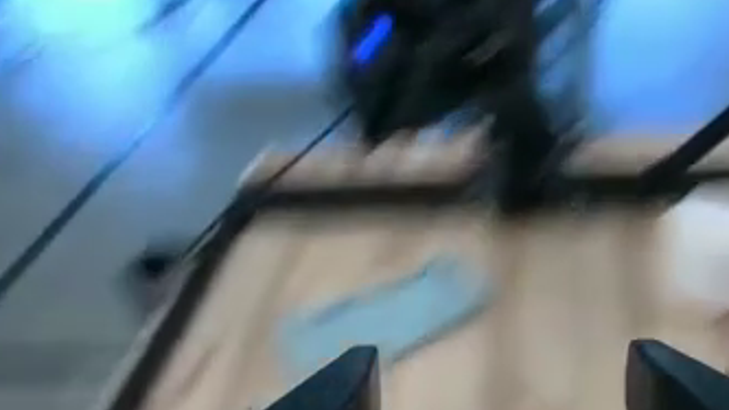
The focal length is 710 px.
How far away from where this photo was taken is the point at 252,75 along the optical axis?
11.448ft

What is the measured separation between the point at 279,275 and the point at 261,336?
0.103 meters

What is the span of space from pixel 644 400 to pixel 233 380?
65.1 cm

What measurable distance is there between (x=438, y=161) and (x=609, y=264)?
30.1 cm

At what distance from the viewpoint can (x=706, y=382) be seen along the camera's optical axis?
0.085 meters

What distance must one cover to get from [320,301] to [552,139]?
1.039 feet

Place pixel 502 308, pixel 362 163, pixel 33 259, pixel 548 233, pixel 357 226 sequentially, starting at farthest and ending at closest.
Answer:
pixel 33 259 → pixel 362 163 → pixel 357 226 → pixel 548 233 → pixel 502 308

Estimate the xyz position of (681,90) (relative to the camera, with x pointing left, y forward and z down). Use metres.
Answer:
(-1.193, 2.584, -0.428)

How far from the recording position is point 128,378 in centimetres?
70.8

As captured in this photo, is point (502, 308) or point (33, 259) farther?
point (33, 259)

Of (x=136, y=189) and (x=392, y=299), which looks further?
(x=136, y=189)

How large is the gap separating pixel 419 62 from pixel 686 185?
0.475 metres

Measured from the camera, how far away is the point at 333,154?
1042mm

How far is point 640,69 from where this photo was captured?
2.799 meters

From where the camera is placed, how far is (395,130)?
1.814 feet

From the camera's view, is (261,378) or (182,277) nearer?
(261,378)

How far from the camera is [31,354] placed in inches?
80.80

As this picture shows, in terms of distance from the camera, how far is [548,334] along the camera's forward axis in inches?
26.92

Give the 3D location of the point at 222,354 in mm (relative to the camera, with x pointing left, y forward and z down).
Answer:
(145, 740, 154)

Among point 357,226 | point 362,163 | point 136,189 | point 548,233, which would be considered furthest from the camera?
point 136,189

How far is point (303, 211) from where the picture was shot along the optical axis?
0.930 metres

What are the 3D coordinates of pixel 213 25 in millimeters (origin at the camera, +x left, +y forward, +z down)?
(827, 4114, -992)

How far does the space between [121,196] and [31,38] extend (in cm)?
210.9
